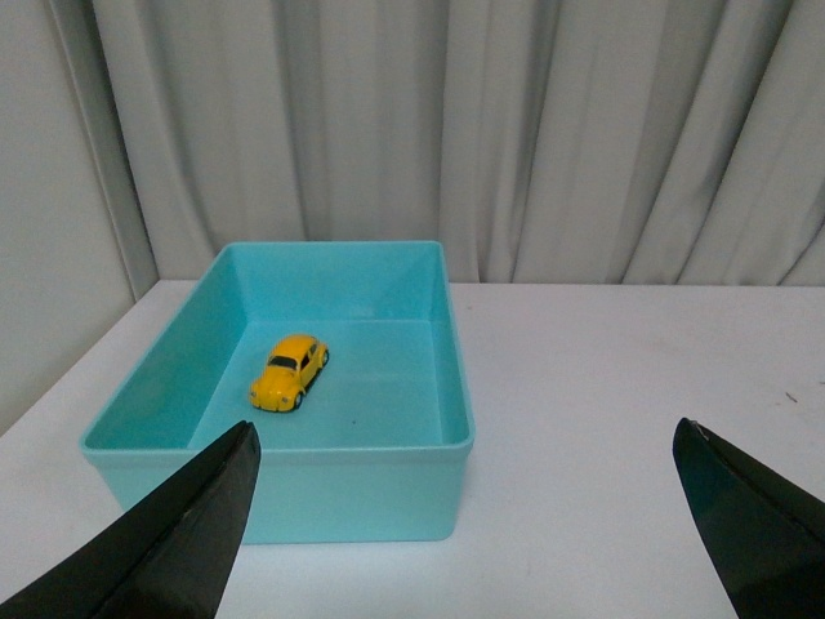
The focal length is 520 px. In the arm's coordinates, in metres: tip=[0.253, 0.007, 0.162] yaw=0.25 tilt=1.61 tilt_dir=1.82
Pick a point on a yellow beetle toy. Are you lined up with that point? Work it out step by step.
Yellow beetle toy: pixel (290, 372)
Where the gripper would land, going straight down: below the picture
Offset right in the picture ≈ -0.111 m
Offset up in the picture ≈ 0.308 m
Picture right, in the arm's axes = (cos(yaw), sin(yaw)) = (cos(0.25), sin(0.25)) = (0.969, 0.247)
Picture up, in the arm's axes = (-sin(yaw), cos(yaw)) = (-0.247, 0.969)
Move = offset right * picture right + offset up * picture up = -0.111 * (0.969, 0.247) + 0.308 * (-0.247, 0.969) = (-0.184, 0.271) m
New position = tip + move = (0.253, 0.007) + (-0.184, 0.271) = (0.069, 0.278) m
Distance to move = sqrt((-0.184)^2 + 0.271^2) = 0.328 m
Lined up (within 0.02 m)? 0.328 >= 0.02, so no
